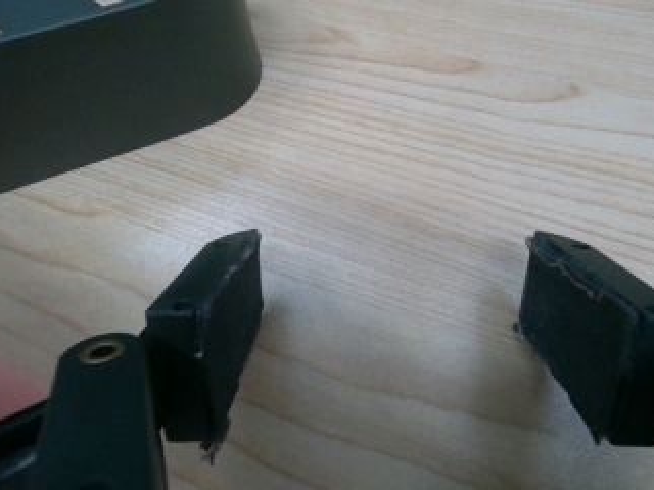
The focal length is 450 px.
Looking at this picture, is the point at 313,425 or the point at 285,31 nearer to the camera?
the point at 313,425

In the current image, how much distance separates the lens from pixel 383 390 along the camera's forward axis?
9.8cm

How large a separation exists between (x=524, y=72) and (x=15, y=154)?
156mm

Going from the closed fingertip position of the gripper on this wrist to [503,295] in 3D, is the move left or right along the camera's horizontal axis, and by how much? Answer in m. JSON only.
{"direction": "right", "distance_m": 0.029}

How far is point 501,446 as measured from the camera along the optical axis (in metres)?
0.091

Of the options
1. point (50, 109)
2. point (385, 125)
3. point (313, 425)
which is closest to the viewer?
point (313, 425)

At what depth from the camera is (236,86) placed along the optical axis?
13.1cm

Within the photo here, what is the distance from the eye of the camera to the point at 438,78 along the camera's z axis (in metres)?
0.146

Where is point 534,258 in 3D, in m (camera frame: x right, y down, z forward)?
(0.040, 0.003, 0.083)

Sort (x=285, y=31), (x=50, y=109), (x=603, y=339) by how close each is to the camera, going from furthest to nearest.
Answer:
1. (x=285, y=31)
2. (x=50, y=109)
3. (x=603, y=339)

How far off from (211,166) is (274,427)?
0.247ft

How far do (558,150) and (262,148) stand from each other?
0.089 metres

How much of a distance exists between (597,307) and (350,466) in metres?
0.057

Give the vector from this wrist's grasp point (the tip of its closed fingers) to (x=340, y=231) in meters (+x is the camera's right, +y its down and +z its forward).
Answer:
(-0.011, -0.010, 0.007)

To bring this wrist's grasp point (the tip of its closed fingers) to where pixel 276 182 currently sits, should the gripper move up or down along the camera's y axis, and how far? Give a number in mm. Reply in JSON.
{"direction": "up", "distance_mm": 24}

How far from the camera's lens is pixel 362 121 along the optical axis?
0.453 feet

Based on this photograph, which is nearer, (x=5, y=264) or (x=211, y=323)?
(x=211, y=323)

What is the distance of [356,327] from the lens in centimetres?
10.5

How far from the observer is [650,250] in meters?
0.111

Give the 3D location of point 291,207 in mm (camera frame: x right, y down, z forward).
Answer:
(-10, -10, 123)

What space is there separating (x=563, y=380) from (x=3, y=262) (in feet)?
0.440

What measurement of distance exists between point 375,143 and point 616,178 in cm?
7.0

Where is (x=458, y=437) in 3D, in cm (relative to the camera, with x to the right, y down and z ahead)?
(2.8, 4.1, 9.2)

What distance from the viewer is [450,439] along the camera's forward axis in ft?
0.302

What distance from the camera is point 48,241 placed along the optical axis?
122 mm

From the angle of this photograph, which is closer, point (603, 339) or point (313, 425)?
point (603, 339)

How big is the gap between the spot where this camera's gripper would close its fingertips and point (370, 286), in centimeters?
0.5
